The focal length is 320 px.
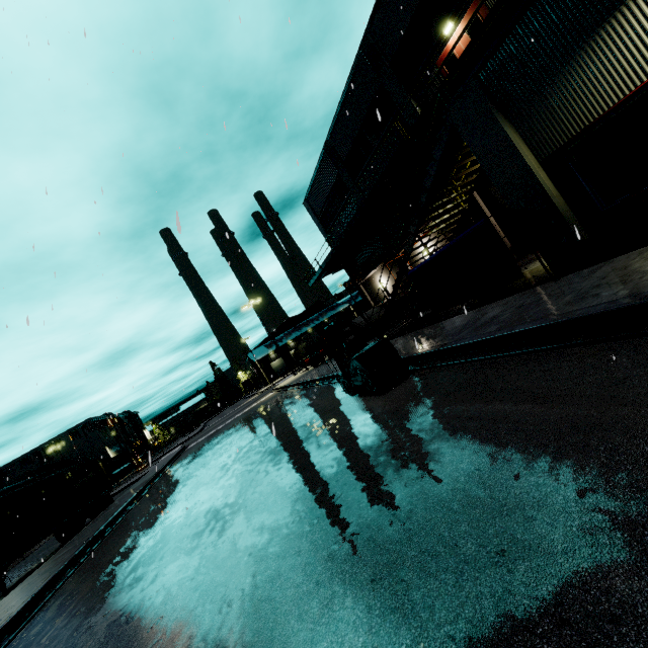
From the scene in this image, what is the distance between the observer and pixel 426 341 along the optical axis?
973cm

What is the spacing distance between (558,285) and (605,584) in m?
6.70

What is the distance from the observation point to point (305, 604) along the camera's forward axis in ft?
9.56

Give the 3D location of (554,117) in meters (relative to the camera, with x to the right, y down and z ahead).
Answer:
(4.66, -4.17, 6.55)

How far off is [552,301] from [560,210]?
2.42m

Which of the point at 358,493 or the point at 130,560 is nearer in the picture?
the point at 358,493

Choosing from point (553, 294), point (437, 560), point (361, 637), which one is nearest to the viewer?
point (361, 637)

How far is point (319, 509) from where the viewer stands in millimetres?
4430

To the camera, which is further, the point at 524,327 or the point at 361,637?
the point at 524,327

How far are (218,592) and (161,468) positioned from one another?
24.3 metres

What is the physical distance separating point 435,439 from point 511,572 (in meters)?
2.26

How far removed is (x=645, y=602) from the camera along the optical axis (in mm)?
1587

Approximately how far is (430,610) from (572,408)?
7.79 ft

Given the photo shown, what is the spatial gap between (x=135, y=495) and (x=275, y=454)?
1365 cm

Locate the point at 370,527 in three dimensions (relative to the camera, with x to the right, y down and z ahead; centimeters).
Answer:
(49, 214, 342)

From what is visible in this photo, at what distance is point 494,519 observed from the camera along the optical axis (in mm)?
2572

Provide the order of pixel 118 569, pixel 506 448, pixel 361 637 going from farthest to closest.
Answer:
pixel 118 569 > pixel 506 448 > pixel 361 637

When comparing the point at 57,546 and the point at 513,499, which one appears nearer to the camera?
the point at 513,499

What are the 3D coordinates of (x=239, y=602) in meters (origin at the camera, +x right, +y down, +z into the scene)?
(-0.92, 3.03, 3.52)

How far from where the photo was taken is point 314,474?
577 centimetres

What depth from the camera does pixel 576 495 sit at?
2350 mm

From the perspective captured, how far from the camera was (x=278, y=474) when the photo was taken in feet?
22.9

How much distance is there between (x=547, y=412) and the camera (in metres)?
3.48
